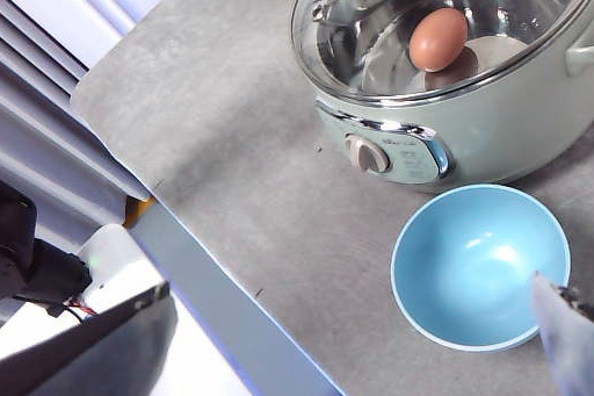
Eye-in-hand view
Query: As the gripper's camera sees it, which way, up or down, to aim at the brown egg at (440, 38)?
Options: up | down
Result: up
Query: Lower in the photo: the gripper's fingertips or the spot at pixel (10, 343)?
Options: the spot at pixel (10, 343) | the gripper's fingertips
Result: the spot at pixel (10, 343)
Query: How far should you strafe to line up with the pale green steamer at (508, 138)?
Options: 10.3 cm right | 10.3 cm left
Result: 10.3 cm right
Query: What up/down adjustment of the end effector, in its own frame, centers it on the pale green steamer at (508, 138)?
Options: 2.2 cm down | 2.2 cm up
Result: 2.2 cm down
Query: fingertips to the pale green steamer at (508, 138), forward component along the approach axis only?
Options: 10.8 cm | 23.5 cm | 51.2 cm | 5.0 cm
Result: 23.5 cm
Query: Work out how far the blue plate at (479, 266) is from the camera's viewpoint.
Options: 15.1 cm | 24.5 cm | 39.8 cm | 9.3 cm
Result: 39.8 cm
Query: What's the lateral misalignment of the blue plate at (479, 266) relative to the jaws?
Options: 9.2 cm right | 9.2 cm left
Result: 9.2 cm right
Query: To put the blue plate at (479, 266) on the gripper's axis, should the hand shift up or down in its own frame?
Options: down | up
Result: down
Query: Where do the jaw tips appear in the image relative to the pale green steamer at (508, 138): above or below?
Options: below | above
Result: below
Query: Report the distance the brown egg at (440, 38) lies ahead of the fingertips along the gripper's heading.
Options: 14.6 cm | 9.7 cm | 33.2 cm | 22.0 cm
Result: 33.2 cm
